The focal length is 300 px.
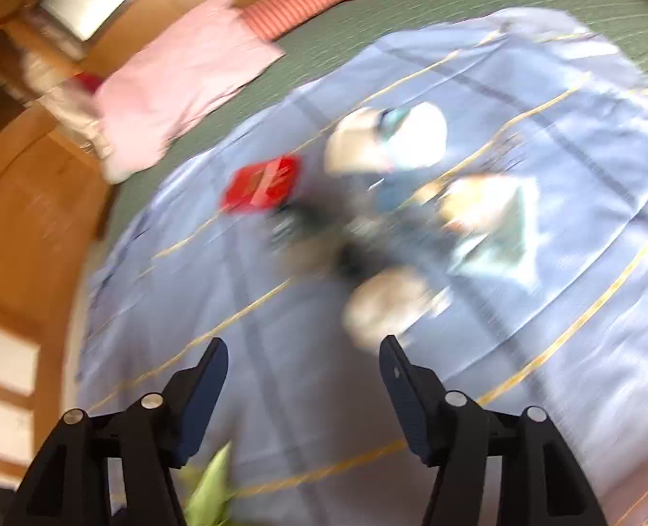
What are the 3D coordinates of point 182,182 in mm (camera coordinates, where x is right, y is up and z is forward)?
(-247, 143, 464)

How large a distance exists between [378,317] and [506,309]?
84mm

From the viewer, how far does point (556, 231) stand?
0.525 ft

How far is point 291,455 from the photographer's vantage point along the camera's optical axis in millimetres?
183

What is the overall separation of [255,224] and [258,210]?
0.018 m

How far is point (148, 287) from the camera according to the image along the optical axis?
370 millimetres

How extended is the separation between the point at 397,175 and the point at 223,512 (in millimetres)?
337

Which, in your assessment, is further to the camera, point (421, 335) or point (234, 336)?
point (234, 336)

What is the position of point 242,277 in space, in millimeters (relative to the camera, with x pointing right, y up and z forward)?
(-81, -15, 287)

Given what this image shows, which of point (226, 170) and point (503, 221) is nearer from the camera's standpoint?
point (503, 221)

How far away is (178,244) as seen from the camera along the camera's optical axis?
1.240 feet

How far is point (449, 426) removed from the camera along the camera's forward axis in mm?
67

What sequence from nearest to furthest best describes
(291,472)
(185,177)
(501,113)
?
(291,472)
(501,113)
(185,177)

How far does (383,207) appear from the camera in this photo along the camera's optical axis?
24.2cm

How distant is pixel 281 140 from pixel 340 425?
336 millimetres

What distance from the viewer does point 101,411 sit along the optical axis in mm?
319

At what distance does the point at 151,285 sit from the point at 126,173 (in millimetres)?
554

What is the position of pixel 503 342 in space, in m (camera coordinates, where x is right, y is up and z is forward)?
(0.111, -0.048, 0.153)

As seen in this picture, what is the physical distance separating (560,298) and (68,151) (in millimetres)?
1113

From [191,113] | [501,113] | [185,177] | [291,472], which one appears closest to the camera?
[291,472]

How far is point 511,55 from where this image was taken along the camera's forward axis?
228 millimetres

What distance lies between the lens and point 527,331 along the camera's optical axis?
14.8cm

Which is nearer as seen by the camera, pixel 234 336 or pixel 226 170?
pixel 234 336
